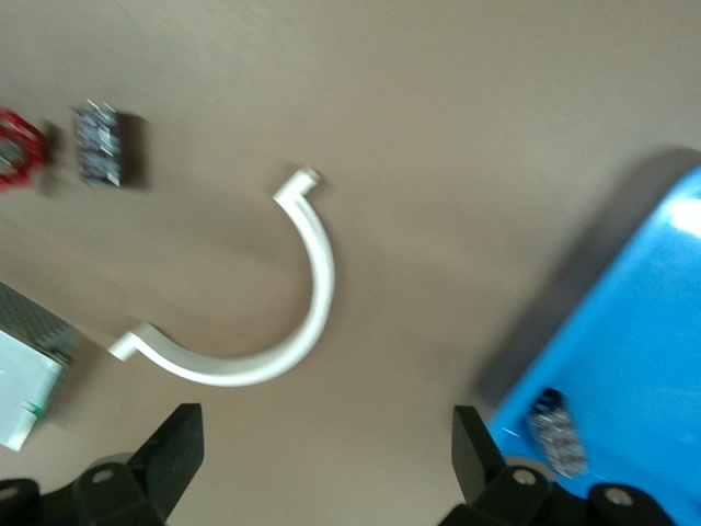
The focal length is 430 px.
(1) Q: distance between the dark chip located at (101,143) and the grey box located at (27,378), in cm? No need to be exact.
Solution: 18
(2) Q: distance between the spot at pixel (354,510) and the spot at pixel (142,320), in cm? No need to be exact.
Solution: 24
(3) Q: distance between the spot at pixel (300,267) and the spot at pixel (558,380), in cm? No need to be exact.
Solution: 21
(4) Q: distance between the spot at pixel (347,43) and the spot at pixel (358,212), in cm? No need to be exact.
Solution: 10
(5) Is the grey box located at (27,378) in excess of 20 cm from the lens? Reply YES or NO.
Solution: YES
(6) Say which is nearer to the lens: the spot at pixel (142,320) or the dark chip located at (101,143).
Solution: dark chip located at (101,143)
